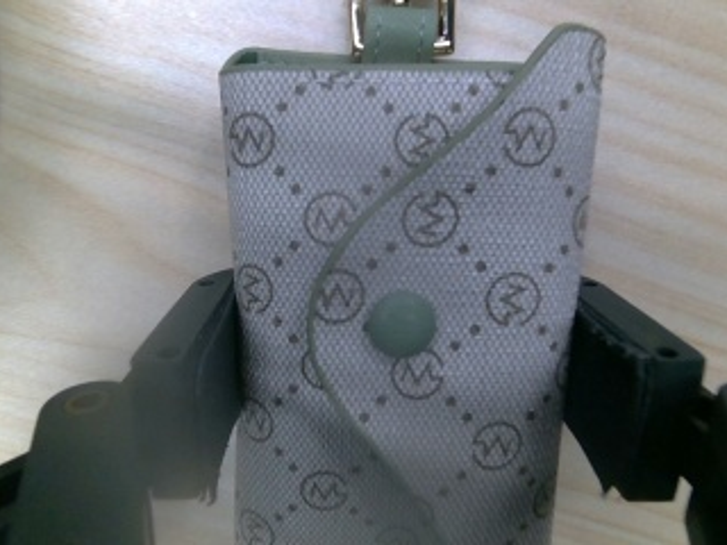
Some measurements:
Give me the direct distance from point (x=609, y=57) to point (x=76, y=32). In millimetres, please. Leave out the unit. Answer: 103
From this vantage point, how far off is point (x=119, y=91)? In millimetres, please. Leave out the unit. Answer: 95
Range to point (x=719, y=196)? In millimetres, please. Leave out the unit. Answer: 104
How much distance separates the camera from point (x=689, y=269)? In millimetres, please. Leave out the unit. Answer: 107
How far does the camera sit from point (x=205, y=62)? In millimetres, please. Leave out the unit. Answer: 95
Going by depth from the camera, is point (x=609, y=57) the nearer one relative to point (x=544, y=253)? Answer: No.
